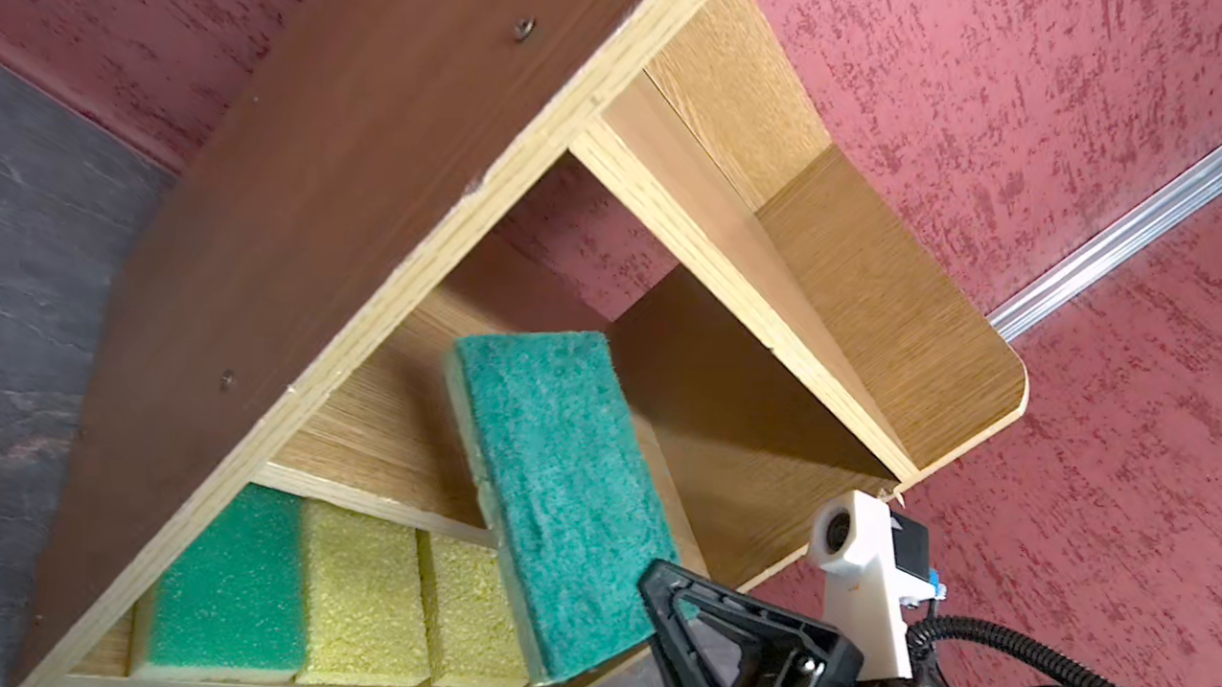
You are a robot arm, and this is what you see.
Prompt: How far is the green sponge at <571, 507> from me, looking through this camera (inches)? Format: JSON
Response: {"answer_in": 9.2}

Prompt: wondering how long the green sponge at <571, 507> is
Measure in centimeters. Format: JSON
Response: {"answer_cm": 11.6}

